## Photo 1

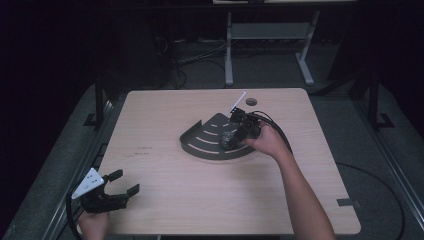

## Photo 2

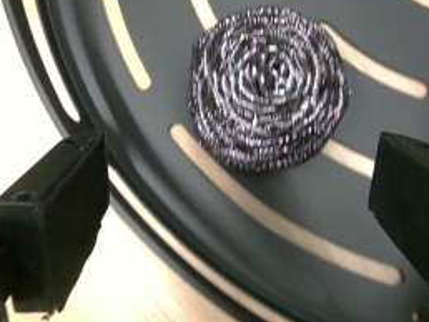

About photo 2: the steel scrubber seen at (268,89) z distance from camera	127 millimetres
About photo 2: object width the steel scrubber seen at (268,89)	57 millimetres
